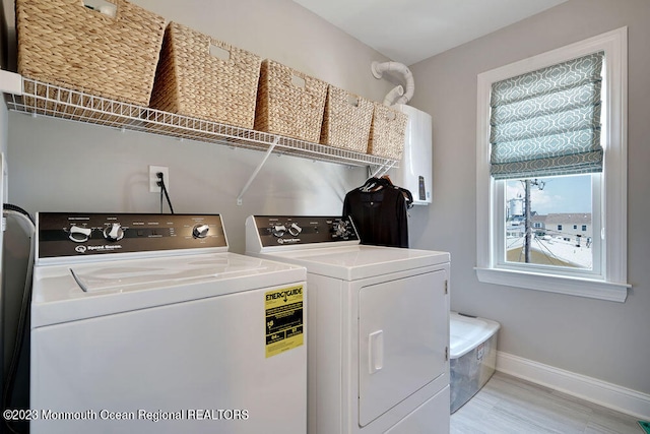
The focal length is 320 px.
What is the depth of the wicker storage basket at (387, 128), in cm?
209.4
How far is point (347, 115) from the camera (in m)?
1.793
